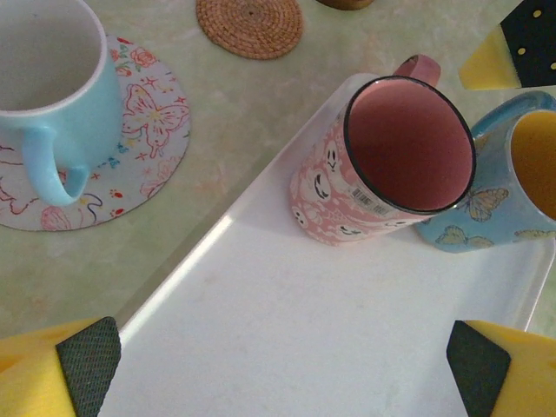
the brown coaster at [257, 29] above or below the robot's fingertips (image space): above
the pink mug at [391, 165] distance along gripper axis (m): 0.185
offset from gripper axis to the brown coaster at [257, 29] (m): 0.027 to the left / 0.063 up
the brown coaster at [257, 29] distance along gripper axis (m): 0.306
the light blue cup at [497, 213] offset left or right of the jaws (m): 0.146 to the right
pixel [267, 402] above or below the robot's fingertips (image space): below
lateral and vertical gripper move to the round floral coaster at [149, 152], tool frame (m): 0.109 to the left / 0.023 down
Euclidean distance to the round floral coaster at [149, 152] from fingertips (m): 0.222
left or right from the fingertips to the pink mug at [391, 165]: right
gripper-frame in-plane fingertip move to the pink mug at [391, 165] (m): 0.085 to the right / 0.030 down
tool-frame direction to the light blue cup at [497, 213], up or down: down
